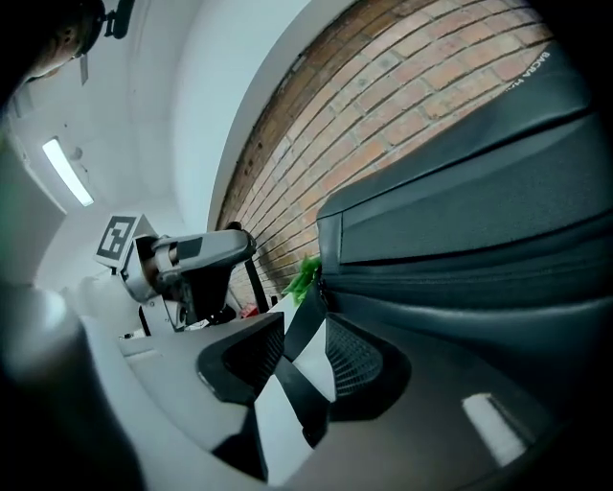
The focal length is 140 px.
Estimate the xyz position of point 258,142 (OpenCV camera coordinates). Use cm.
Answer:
(-21.7, -45.7, 56.4)

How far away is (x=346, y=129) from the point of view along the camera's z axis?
0.340m

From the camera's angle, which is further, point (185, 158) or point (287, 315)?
point (185, 158)

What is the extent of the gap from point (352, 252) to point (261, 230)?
0.771 metres

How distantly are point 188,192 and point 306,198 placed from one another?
4.773 feet

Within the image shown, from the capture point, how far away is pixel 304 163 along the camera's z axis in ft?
1.553

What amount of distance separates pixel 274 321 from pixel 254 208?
0.790 m

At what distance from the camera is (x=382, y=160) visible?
0.322 meters

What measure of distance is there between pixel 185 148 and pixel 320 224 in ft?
4.856

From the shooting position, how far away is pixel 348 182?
407mm

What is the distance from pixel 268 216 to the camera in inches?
28.55

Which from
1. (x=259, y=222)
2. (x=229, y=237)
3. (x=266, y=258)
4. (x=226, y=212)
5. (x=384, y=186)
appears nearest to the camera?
(x=384, y=186)

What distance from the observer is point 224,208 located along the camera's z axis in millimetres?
1061

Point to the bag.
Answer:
(461, 239)

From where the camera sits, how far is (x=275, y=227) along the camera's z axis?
0.730m

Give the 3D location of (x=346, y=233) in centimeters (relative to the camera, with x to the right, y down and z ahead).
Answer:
(3.7, -0.8, 12.8)

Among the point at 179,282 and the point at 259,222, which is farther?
the point at 259,222

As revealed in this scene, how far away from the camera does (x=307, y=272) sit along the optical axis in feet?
1.229

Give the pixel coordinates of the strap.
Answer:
(305, 330)
